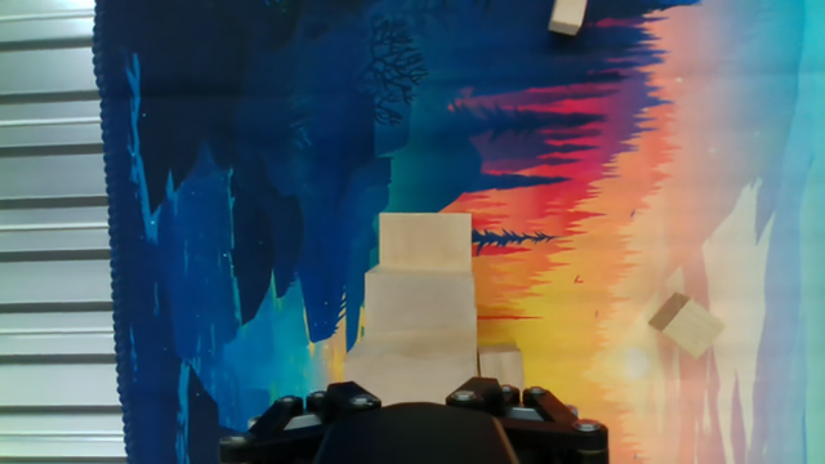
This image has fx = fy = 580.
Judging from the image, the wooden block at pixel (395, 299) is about 0.058 meters long.
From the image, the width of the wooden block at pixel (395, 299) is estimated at 0.031 meters.
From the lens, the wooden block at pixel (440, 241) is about 0.370 meters away.
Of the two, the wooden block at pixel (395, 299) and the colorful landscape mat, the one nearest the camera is the wooden block.
